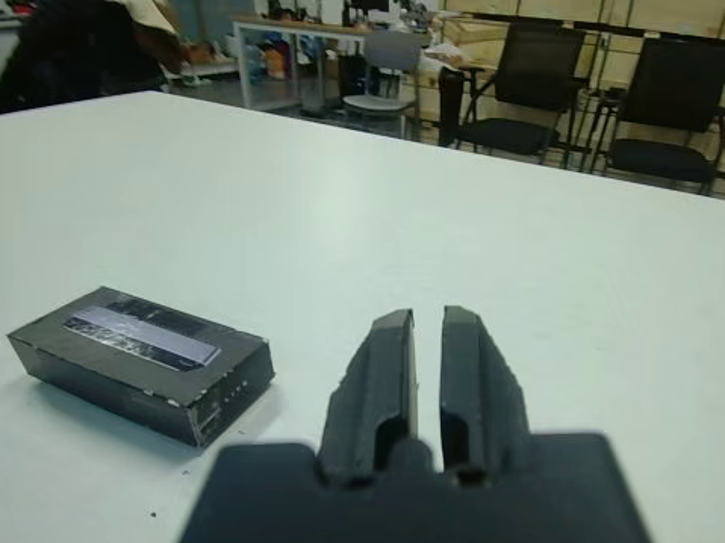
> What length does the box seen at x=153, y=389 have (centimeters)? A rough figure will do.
About 12 cm
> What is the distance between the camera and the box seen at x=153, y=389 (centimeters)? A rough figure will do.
About 20 cm
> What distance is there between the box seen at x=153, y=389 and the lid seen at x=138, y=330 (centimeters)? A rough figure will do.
About 5 cm
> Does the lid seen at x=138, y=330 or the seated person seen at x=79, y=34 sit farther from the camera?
The seated person
